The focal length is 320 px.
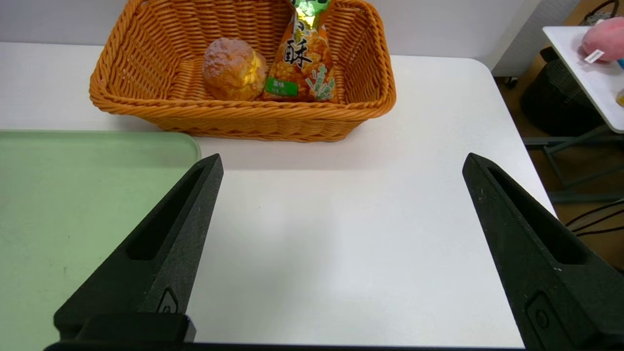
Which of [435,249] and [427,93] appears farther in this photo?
[427,93]

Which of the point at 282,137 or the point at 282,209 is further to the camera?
the point at 282,137

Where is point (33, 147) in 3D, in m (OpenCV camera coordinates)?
(-0.314, -0.034, 0.350)

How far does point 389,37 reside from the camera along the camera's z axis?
1.491 feet

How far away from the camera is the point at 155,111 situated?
0.934ft

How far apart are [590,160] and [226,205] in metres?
1.690

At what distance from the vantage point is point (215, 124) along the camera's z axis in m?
0.337

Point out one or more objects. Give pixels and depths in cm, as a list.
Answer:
- orange snack bag (304, 64): 34.2 cm
- golden bun (234, 68): 35.1 cm

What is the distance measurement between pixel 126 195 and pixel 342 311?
9.78 inches

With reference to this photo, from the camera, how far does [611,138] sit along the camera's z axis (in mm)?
1426

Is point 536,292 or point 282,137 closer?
point 536,292

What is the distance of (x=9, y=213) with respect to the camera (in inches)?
12.22

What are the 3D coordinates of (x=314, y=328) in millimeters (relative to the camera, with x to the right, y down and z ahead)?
(0, 133, 279)

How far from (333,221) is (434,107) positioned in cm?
22.3

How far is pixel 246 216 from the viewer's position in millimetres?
329

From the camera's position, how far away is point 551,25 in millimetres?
1242

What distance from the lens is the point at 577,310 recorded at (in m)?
0.063

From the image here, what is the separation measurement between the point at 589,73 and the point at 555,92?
21.86 inches
